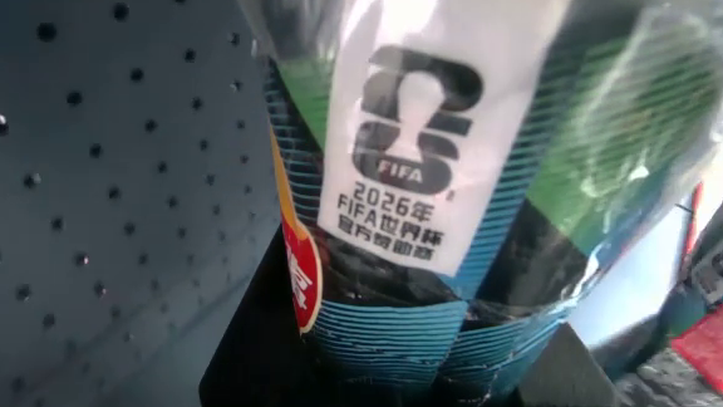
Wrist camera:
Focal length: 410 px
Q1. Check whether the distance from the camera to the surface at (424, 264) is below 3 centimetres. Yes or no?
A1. no

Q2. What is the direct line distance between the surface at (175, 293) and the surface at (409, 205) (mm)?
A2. 241 millimetres

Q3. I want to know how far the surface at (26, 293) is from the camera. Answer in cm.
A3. The camera is 17 centimetres from the surface at (26, 293).

